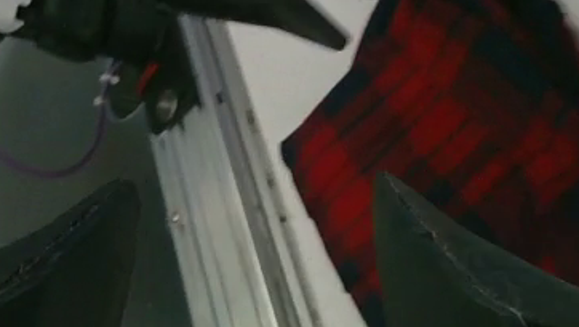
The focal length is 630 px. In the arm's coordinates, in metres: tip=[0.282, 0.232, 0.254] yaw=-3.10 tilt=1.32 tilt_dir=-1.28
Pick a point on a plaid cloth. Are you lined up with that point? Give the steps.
Plaid cloth: pixel (471, 95)
Spot straight below the gripper: (553, 248)
Gap right in the image ≈ -0.027 m
Gap up in the image ≈ 0.074 m
Image right, in the arm's axes = (cos(yaw), sin(yaw)) = (cos(-3.10), sin(-3.10)) = (-0.999, -0.042)
Image up, in the arm's axes = (-sin(yaw), cos(yaw)) = (0.042, -0.999)
Move = gap right × image right + gap up × image up = -0.027 × (-0.999, -0.042) + 0.074 × (0.042, -0.999) = (0.030, -0.073) m
Goal = tip + move = (0.282, 0.232) + (0.030, -0.073) = (0.312, 0.159) m
Length of the move = √(0.030² + (-0.073)²) = 0.079 m
Lined up (within 0.02 m)? 0.079 ≥ 0.02, so no
